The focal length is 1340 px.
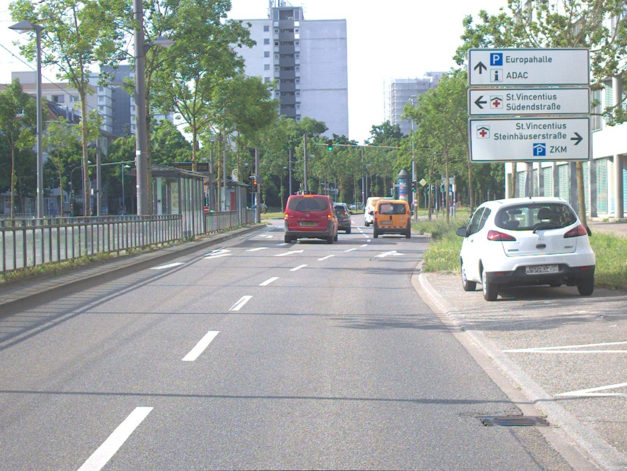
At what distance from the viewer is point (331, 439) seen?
29.0 ft

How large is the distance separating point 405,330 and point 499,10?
55.7ft

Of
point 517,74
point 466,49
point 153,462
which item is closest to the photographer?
point 153,462

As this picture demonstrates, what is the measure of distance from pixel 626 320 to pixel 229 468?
923cm

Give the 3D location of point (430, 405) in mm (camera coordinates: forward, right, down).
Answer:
(10560, 922, 1322)

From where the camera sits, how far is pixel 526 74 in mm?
30073

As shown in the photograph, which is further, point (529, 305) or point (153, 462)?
point (529, 305)

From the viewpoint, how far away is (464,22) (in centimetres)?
2998

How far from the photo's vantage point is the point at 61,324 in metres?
16.8

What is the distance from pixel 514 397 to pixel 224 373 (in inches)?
107

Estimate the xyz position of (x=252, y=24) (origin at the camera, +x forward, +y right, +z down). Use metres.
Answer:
(43.82, -2.00, -6.83)

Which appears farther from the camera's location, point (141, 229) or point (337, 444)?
point (141, 229)

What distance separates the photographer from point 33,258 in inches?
888

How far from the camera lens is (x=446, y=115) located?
57.3 metres

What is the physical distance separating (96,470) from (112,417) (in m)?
1.92

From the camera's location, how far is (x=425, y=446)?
871 centimetres

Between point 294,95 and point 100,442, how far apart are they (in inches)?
1991

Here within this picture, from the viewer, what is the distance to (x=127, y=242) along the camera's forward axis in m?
32.3

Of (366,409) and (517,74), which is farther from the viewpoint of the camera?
(517,74)

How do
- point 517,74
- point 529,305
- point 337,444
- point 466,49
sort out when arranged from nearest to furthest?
point 337,444, point 529,305, point 517,74, point 466,49

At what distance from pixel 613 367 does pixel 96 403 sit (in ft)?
16.0

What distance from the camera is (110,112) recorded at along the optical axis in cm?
3248

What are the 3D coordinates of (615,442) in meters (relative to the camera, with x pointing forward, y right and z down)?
(8.82, 1.98, 1.34)
